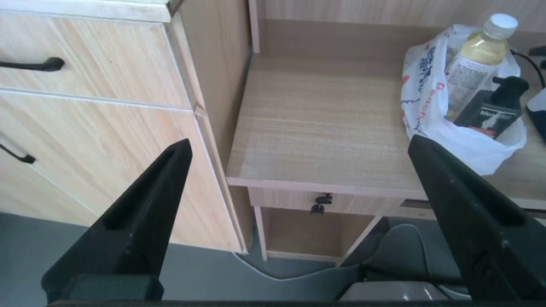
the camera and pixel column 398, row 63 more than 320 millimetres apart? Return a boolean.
true
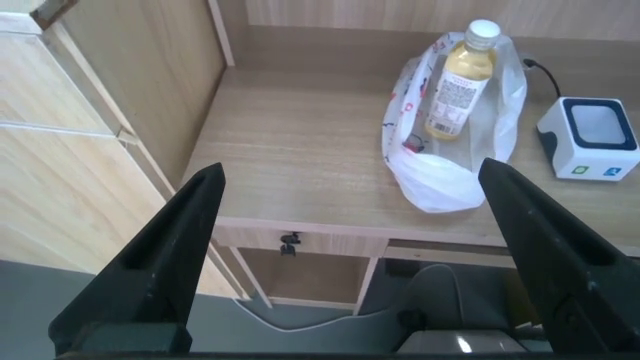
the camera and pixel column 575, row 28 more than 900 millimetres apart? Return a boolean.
false
